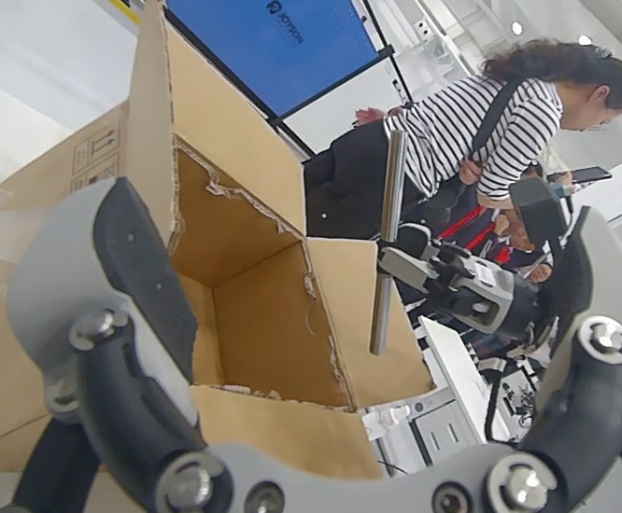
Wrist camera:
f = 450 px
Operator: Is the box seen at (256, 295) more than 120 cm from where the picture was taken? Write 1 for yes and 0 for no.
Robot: 0
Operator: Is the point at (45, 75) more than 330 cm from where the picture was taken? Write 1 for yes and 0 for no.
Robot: 0
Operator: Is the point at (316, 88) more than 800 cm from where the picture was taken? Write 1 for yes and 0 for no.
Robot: 0
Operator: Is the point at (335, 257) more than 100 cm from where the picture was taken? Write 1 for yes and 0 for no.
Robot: 0
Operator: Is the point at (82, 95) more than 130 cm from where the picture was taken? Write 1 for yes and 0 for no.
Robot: 1
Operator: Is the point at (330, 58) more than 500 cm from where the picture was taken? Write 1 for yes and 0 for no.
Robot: 0
